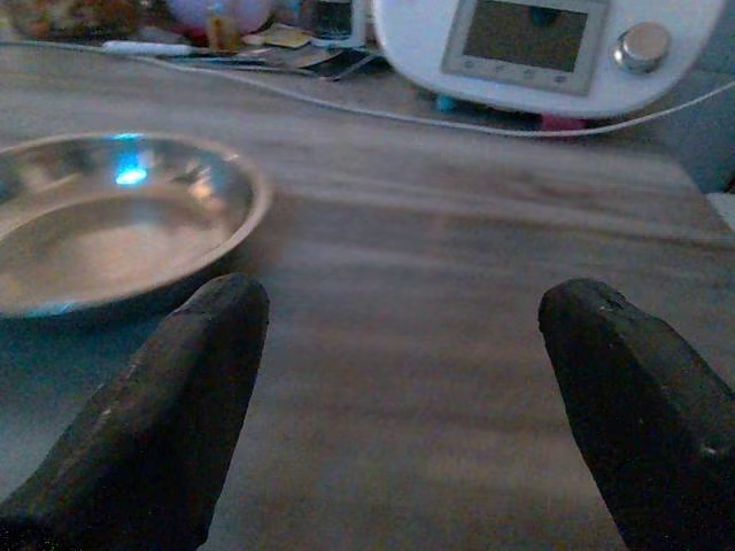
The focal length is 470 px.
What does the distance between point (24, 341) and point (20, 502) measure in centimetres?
12.4

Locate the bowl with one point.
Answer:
(116,224)

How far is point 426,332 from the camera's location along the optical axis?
0.168 m

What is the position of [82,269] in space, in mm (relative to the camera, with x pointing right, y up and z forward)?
(-112, 0, 184)

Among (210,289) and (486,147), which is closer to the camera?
(210,289)

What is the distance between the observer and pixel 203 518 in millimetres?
69

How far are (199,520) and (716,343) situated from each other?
0.190 metres

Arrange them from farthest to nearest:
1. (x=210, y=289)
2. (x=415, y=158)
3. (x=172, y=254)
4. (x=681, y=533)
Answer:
(x=415, y=158)
(x=172, y=254)
(x=210, y=289)
(x=681, y=533)

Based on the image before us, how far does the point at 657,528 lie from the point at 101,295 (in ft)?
0.487

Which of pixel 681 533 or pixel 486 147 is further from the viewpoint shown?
pixel 486 147

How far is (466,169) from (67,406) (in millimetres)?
240

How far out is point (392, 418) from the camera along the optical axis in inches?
5.39

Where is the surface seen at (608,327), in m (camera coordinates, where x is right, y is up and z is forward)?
(0.040, -0.010, 0.076)

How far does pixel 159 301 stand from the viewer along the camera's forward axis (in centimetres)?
15.8

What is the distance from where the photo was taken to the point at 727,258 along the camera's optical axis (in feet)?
0.741

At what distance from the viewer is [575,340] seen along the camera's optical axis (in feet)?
0.283

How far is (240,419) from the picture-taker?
8.5 centimetres

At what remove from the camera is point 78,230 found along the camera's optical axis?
0.204m
